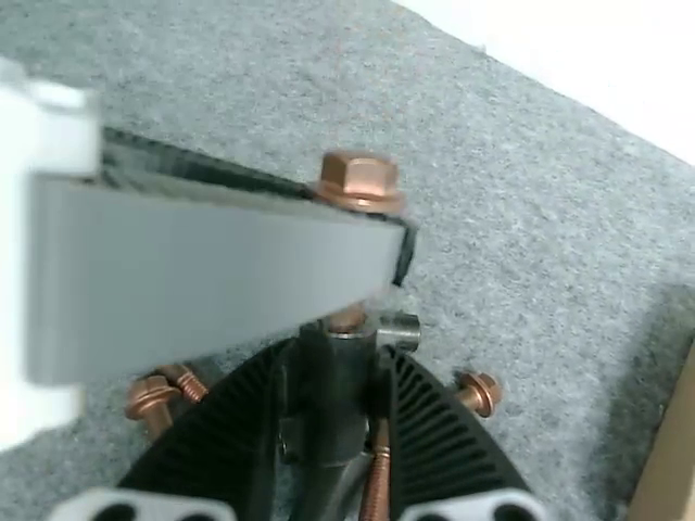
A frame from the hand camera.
spatial distance the bolt at (358, 181) to the dark sleeve at (329, 396)	5.5 cm
estimated width of the bolt	1.5 cm
which farther the bolt vs the dark sleeve	The dark sleeve
